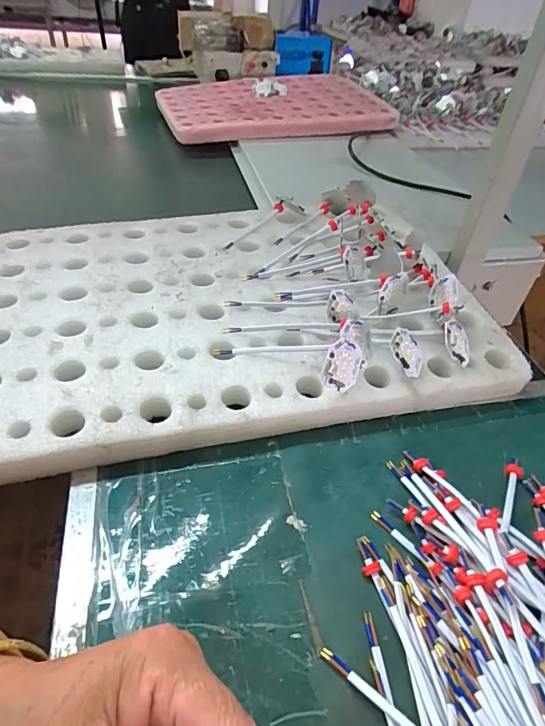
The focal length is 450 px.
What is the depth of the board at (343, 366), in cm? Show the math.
Edges: (353, 342), (331, 387)
Physical span ≈ 4.6 cm
Apparent span = √((353 - 331)² + (387 - 342)²) = 50 px
Distance = focal length × physical span / apparent span = 450 × 4.6 / 50 = 41.4 cm
